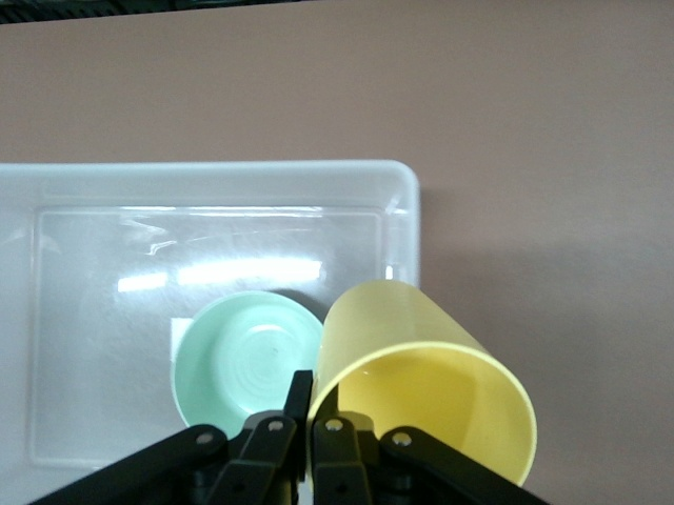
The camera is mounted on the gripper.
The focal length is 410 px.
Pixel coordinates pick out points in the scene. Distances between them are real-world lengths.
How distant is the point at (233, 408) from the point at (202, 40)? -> roughly 306 mm
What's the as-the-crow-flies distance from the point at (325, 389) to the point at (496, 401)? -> It comes to 69 mm.
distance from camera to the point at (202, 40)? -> About 341 mm.
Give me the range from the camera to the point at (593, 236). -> It's roughly 322 mm from the lens.
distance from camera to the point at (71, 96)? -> About 346 mm.
